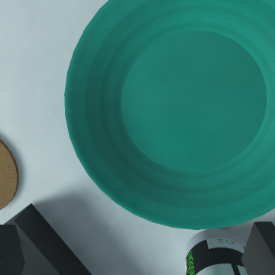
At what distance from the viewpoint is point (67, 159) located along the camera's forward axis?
272mm

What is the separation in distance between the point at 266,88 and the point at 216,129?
4.8 cm

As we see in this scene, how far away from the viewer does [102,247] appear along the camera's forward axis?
0.952 ft

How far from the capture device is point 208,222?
248 millimetres

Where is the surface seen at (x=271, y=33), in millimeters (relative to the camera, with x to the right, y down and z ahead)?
(97, -76, 223)

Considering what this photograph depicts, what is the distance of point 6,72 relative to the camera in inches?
10.17

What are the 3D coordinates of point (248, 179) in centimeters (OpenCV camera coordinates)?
(9.0, 3.5, 24.8)

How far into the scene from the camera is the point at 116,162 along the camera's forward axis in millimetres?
254

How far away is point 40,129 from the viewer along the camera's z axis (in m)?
0.268

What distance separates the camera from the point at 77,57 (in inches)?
8.88

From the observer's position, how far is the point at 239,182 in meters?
0.250

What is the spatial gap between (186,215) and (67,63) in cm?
16.6

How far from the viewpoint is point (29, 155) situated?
275mm

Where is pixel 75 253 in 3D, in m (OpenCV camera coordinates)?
(-0.064, 0.120, 0.295)
